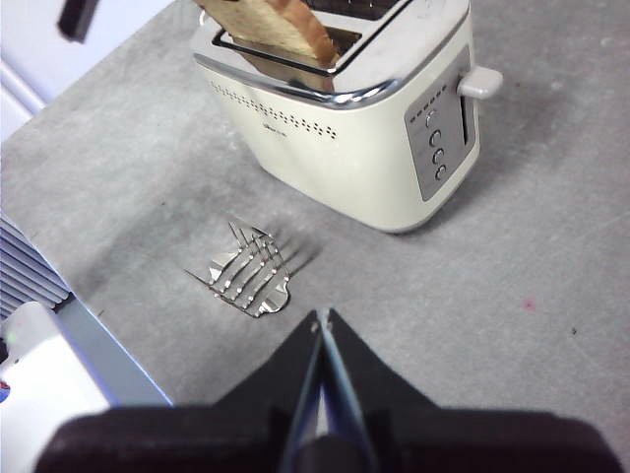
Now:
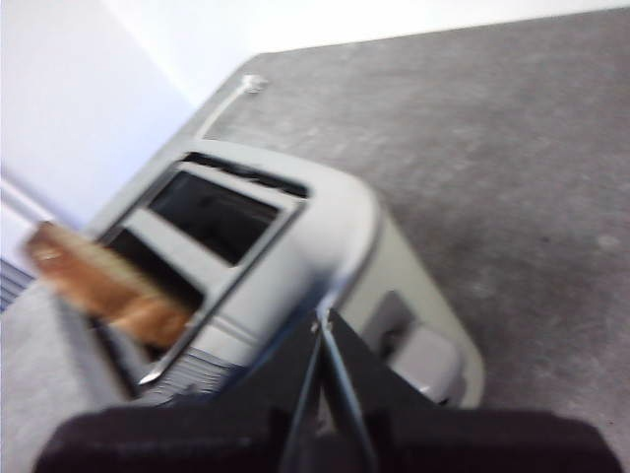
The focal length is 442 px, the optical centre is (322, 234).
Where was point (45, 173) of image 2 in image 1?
[12, 26]
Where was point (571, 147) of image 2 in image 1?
[539, 31]
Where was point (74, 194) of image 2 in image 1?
[38, 54]
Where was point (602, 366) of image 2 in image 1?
[547, 146]
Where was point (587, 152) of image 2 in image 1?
[549, 34]
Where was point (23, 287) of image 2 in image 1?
out of view
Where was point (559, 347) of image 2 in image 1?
[522, 139]
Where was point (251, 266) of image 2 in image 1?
[389, 18]
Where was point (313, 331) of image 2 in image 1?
on the gripper
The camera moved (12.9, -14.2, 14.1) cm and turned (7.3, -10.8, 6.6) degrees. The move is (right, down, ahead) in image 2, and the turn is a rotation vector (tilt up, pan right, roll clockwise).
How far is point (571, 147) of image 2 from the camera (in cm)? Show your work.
Same point in image 1: (539, 31)
Lens distortion: small
With the camera's turn undone = (539, 31) rotated by (-7.3, 10.8, -6.6) degrees = (613, 48)
Parallax in y = 48 − 147 = -99 px
Pixels from centre = 48 − 234 = -186 px
Depth = (focal length × move down − pixels from centre × move ahead) / parallax = (442 × (-14.2) − (-186) × 14.1) / (-99) = (-6276.4 − (-2622.6)) / (-99) = -3653.8 / (-99) = 36.9 cm
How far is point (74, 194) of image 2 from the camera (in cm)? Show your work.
Same point in image 1: (38, 54)
Lens distortion: small
With the camera's turn undone = (38, 54) rotated by (-7.3, 10.8, -6.6) degrees = (139, 155)
Parallax in x = 139 − 74 = 65 px
Pixels from centre = 139 − 322 = -183 px
Depth = (focal length × move right − pixels from centre × move ahead) / parallax = (442 × 12.9 − (-183) × 14.1) / 65 = (5701.8 − (-2580.3)) / 65 = 8282.1 / 65 = 127.4 cm
